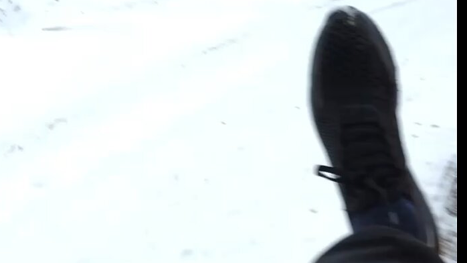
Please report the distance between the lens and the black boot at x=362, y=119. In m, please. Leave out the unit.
0.555
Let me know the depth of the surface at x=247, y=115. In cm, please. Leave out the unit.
60.9
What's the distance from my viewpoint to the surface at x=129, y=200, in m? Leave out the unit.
0.537
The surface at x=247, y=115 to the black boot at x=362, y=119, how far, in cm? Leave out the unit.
12.4
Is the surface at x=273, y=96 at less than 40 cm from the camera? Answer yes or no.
no
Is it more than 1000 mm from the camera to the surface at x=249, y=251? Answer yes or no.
no
